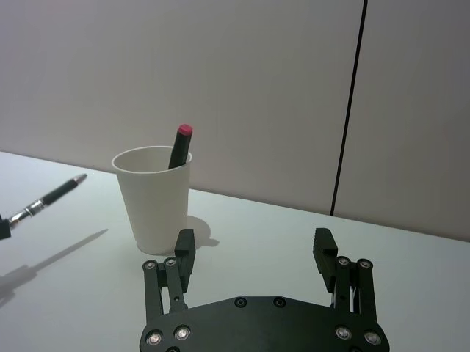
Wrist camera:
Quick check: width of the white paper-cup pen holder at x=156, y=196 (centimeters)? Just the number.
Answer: 6.8
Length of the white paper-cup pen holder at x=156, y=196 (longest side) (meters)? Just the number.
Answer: 0.130
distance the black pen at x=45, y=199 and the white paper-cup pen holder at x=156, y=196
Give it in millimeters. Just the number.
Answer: 124
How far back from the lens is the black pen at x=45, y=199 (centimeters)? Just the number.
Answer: 31.0
